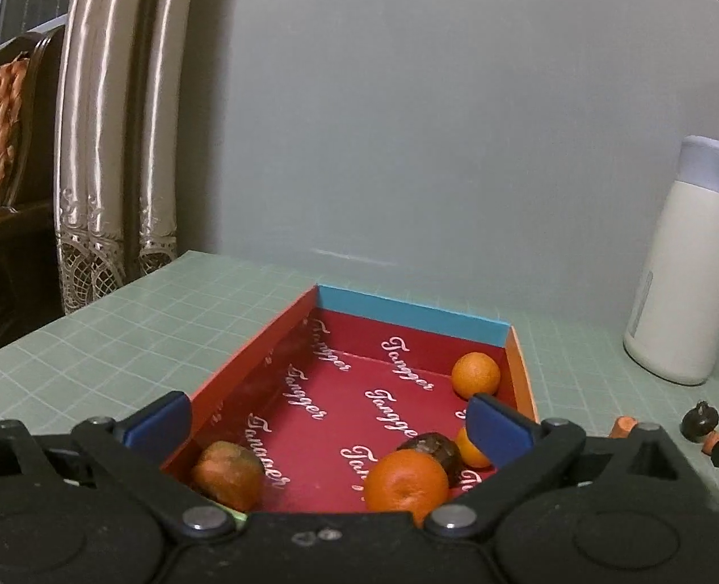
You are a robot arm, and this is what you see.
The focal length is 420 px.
I wonder if the surface at (281, 210) is further away from the camera than the surface at (432, 26). Reply YES or NO.
Answer:
YES.
From the camera, how far is the surface at (463, 401), in metres? Roughly is fine.
Answer:
0.31
dist the surface at (470, 188) to the surface at (281, 210), in metres? Roughly is fine.
Answer:
0.26
Estimate depth: the surface at (76, 228). Answer in metres. Roughly is fine.
Answer:
0.50
Estimate the camera's range to the surface at (470, 188). Answer in metres. Roughly is fine.
Answer:
0.52
Compute the norm of the vector from the surface at (494, 163) to the surface at (422, 295). Answer in metres. Roughly is fine.
Answer:
0.20
